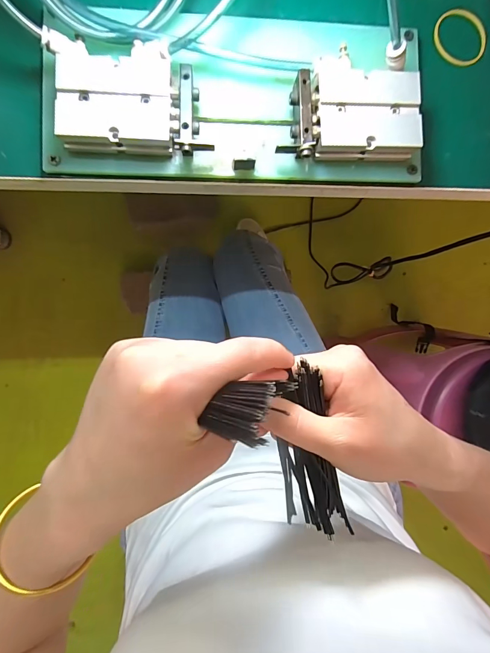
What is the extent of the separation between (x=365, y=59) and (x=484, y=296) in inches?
43.34

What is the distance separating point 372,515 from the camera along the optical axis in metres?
0.330

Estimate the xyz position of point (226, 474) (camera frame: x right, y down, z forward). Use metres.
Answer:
(-0.019, 0.151, 0.347)

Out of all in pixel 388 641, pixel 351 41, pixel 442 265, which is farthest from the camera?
pixel 442 265

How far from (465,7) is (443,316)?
950 mm

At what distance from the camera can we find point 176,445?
0.137 meters

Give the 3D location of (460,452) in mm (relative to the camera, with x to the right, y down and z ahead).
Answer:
(123, 72, 195)

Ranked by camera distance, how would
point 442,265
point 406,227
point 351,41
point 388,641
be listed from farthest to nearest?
point 442,265
point 406,227
point 351,41
point 388,641

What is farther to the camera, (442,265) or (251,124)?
(442,265)

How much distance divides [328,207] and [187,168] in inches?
32.18

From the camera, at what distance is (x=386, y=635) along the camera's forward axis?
6.55 inches

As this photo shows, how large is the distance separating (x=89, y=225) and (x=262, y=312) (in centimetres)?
73.0

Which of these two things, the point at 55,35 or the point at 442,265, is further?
the point at 442,265

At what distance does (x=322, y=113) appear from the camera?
0.238 m

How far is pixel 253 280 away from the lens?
1.606 feet

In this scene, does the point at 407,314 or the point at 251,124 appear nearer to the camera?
the point at 251,124

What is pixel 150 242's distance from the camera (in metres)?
0.984

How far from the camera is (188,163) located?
24.9 centimetres

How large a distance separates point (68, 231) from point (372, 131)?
931 millimetres

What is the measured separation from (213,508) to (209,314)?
283 mm

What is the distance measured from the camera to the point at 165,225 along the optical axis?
964 millimetres

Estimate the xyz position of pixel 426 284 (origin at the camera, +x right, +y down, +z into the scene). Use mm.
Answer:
(563, -132, 1055)

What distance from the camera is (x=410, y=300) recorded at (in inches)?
41.82
